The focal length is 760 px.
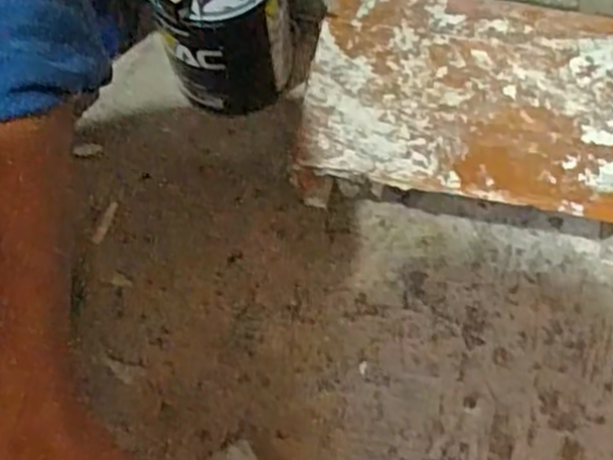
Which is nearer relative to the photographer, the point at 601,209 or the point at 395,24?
the point at 601,209

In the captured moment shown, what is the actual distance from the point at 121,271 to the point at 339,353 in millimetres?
192

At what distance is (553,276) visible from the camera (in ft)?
1.97

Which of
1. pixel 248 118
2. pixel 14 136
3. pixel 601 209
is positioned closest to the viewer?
pixel 14 136

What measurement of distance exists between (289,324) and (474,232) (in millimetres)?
169

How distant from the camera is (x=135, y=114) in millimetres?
683

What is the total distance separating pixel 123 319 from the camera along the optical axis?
0.61 meters

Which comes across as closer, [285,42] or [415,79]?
[415,79]

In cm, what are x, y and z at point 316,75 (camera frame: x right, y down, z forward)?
(0.8, -11.8, 57.8)

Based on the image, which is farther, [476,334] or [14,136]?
[476,334]

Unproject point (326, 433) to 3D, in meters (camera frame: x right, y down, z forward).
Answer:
(0.015, 0.150, 0.562)

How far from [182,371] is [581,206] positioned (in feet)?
1.05

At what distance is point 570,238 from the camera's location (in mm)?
610

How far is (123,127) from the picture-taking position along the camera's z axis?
2.223 ft

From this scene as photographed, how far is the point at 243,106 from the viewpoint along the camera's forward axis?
647 millimetres

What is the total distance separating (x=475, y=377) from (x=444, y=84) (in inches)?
8.78

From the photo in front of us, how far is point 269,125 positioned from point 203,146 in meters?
0.06

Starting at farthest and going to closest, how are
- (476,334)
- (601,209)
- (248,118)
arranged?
(248,118), (476,334), (601,209)

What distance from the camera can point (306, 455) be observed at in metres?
0.56

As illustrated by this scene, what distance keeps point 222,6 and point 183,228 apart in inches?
7.42

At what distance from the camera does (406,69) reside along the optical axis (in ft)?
1.89

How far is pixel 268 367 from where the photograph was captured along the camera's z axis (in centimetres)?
58.5

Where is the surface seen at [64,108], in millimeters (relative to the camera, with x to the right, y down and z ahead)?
(-93, -47, 293)
